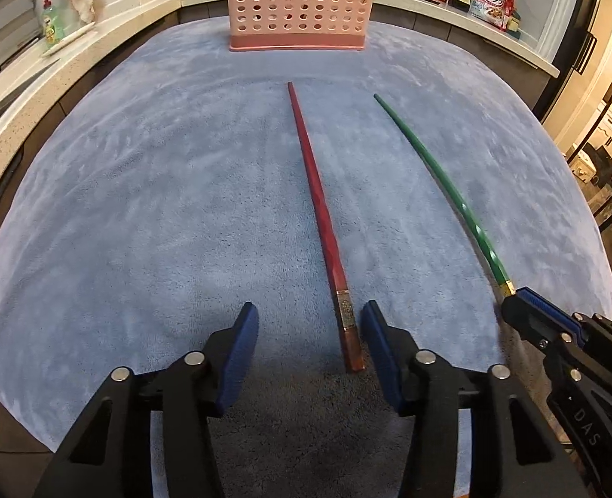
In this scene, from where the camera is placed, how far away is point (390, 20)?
1.687 ft

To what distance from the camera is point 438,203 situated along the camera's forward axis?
6.44 inches

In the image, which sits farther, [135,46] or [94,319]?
[135,46]

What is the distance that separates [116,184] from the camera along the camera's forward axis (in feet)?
0.50

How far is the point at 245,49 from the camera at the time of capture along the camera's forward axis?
0.26 metres

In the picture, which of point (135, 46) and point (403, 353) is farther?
point (135, 46)

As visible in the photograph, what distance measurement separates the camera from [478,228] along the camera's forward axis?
0.495 feet

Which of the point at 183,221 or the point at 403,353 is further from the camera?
the point at 183,221

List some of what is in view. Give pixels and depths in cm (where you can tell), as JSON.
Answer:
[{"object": "red chopstick", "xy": [314, 199], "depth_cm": 15.4}, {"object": "blue cloth", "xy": [136, 199], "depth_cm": 14.8}, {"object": "pink holder", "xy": [299, 6]}]

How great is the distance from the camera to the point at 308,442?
3.83 inches

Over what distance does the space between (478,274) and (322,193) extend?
112 mm

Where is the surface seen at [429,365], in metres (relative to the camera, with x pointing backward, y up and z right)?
(-0.072, -0.037, 0.039)

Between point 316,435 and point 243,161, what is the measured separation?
16.5 centimetres

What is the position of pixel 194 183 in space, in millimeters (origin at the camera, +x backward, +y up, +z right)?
(-156, 42, -72)

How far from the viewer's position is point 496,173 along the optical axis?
0.610 ft

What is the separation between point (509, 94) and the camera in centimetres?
28.7

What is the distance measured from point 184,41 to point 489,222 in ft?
1.54

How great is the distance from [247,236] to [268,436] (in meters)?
0.10
